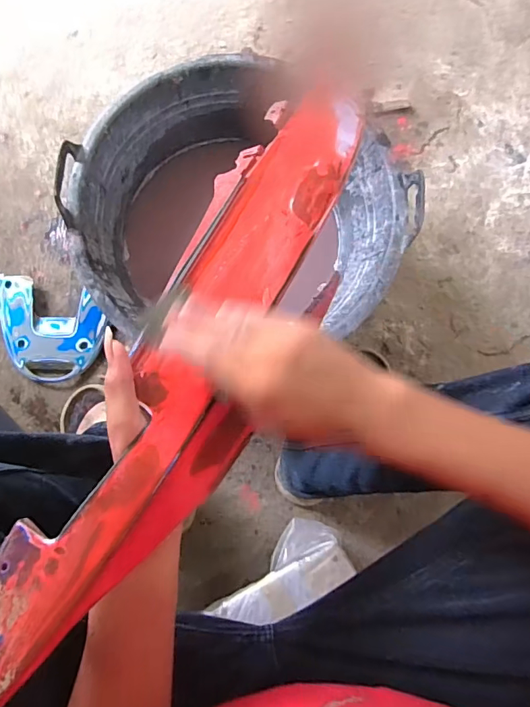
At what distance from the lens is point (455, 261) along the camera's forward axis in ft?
2.782

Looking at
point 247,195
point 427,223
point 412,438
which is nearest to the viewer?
point 412,438

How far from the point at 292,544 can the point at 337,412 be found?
1.312 ft

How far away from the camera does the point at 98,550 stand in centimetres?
28.8

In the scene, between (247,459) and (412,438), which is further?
(247,459)

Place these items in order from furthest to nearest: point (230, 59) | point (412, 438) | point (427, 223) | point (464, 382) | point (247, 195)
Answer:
point (427, 223)
point (230, 59)
point (464, 382)
point (247, 195)
point (412, 438)

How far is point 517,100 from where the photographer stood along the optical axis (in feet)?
3.072

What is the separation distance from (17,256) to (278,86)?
1.729ft

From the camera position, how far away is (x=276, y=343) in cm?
31.8

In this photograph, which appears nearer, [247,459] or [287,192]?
[287,192]

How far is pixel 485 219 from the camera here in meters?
0.875

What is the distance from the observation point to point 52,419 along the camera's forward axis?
711 millimetres

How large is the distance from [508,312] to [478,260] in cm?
10.2

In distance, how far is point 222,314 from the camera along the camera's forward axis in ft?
1.147

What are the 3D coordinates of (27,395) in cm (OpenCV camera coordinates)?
(-39.1, 6.9, 71.1)

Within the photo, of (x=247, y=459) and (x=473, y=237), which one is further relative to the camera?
(x=473, y=237)

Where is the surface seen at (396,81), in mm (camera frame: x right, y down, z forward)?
(255, -545, 914)

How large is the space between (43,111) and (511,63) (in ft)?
3.102

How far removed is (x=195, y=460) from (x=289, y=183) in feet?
0.899

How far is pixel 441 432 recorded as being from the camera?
0.317 meters

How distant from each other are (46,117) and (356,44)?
0.663 meters

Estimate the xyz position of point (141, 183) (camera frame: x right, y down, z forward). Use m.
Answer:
(-0.208, -0.282, 0.723)

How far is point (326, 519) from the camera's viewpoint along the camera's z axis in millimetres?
740
